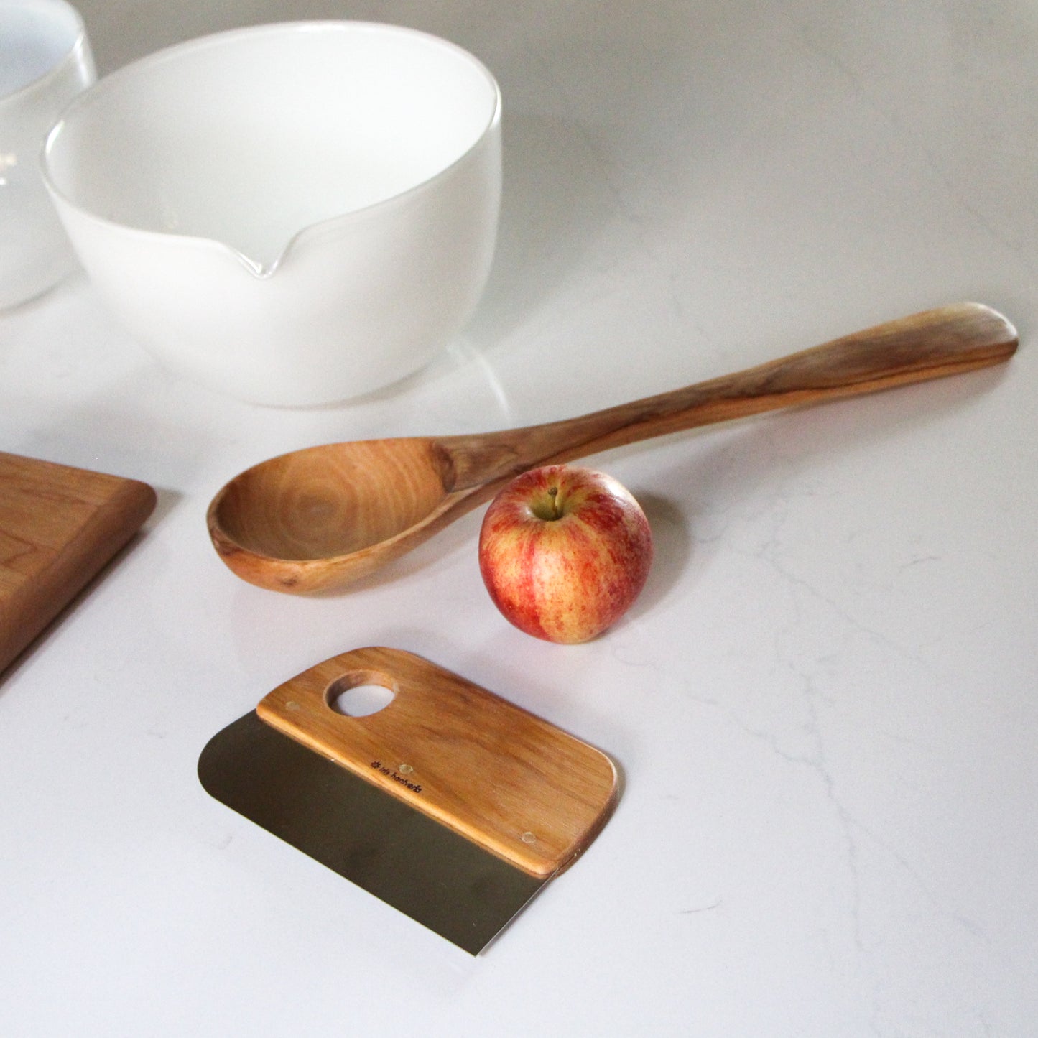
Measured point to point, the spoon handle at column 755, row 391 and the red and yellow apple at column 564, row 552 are 15 cm apart.
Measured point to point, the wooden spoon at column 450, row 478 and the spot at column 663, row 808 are 18 cm apart.
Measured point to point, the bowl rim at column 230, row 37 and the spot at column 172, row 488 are 24 cm apart.
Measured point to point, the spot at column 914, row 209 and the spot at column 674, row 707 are 38 cm apart.
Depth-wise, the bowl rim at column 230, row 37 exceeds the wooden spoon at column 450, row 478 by 14 cm.
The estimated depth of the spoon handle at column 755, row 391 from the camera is 80 cm.
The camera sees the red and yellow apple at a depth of 70 cm.
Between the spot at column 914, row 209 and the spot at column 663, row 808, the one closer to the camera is the spot at column 663, row 808.
